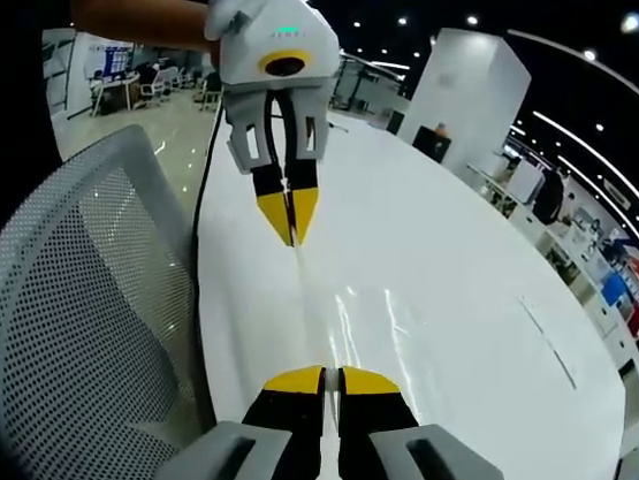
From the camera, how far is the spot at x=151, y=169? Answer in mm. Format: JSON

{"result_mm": 229}

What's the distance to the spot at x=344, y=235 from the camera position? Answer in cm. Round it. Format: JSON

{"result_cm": 38}

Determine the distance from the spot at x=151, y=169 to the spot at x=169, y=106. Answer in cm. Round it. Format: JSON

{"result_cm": 449}

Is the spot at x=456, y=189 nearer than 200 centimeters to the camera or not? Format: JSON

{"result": true}

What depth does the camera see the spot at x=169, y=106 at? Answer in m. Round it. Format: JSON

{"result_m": 3.22}

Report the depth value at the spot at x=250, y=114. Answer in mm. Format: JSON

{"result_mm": 158}

